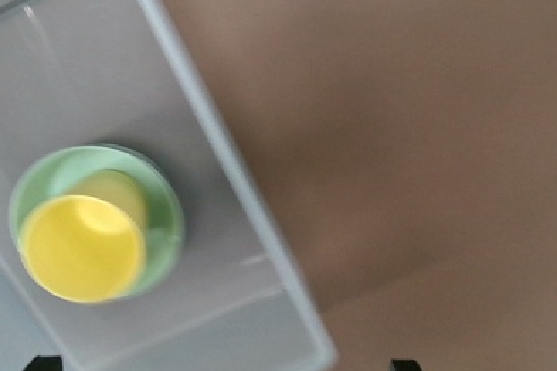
The cup at (82, 247) sits on which side of the fingers, left or right?
Answer: left
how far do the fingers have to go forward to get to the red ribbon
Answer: no red ribbon in this image
